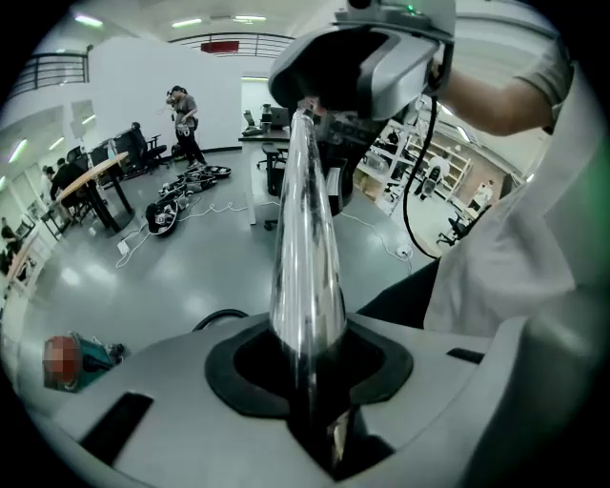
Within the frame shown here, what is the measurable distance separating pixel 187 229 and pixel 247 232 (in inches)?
25.12

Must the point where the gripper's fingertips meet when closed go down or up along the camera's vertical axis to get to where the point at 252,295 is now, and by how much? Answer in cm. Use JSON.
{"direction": "down", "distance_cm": 30.7}

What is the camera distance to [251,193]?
3.691 ft

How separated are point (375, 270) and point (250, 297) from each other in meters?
1.034

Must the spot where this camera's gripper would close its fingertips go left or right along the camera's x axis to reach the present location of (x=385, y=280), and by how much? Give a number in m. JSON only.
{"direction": "right", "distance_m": 0.691}

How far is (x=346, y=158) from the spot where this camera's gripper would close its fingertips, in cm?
80.8

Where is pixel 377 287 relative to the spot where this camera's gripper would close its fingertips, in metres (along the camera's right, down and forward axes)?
(0.590, 0.324, 0.967)

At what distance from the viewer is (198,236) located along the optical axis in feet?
3.790

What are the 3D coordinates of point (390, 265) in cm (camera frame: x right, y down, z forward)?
(81.6, 23.0, 125.0)

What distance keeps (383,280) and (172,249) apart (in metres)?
1.867

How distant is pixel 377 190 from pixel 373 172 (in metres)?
0.277

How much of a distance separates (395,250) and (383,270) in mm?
372

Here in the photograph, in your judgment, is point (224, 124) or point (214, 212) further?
point (224, 124)

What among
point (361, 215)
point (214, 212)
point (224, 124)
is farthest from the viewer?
point (224, 124)

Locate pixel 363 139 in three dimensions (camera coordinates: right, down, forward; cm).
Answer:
(30.3, -52.7, 62.3)

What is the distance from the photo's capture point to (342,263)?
1185 mm

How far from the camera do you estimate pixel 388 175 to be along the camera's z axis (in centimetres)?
178.2

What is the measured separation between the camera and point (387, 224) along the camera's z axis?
1732 millimetres

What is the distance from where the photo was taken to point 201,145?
2.799m

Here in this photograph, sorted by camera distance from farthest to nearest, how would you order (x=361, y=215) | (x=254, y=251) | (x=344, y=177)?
(x=361, y=215) → (x=254, y=251) → (x=344, y=177)

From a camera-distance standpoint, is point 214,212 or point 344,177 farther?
point 214,212

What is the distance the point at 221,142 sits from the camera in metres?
3.022

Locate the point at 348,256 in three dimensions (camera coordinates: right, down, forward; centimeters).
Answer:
(38.7, 13.8, 124.8)

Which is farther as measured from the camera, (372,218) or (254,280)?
(372,218)

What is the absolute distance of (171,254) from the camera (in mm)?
977

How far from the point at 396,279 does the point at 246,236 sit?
1.402 metres

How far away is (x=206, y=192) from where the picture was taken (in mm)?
1695
